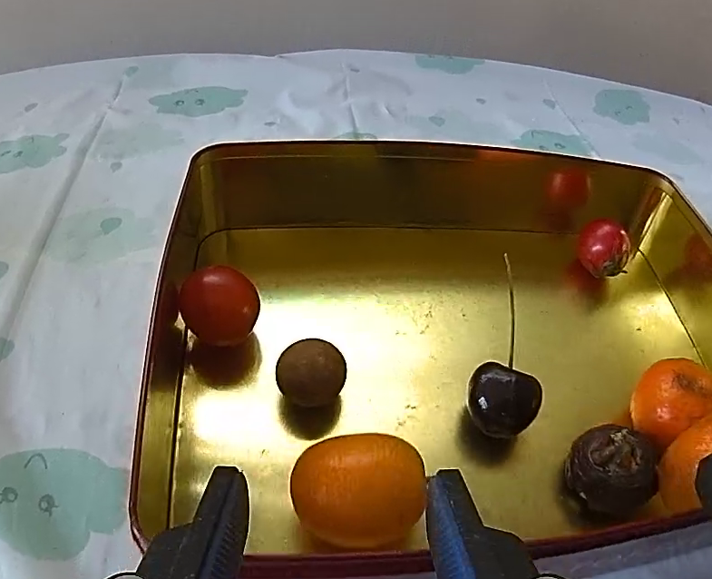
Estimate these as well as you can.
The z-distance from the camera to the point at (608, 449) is 17 cm.
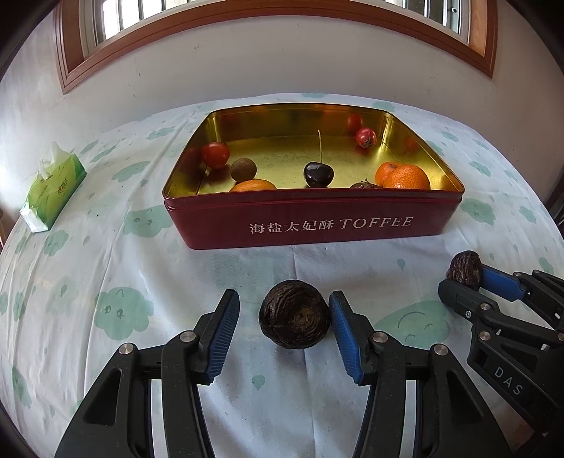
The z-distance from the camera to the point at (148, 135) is 32 cm.
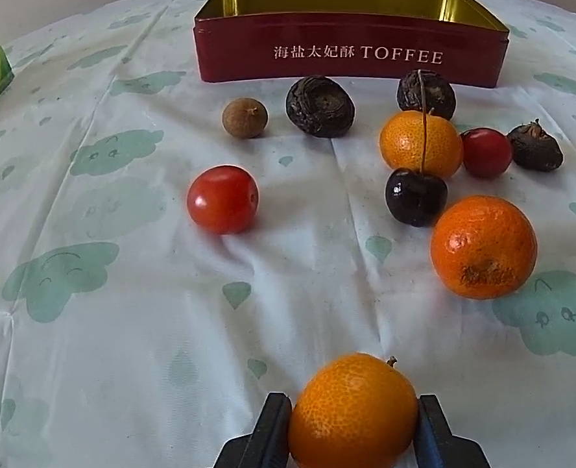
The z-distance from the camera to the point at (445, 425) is 9 cm.
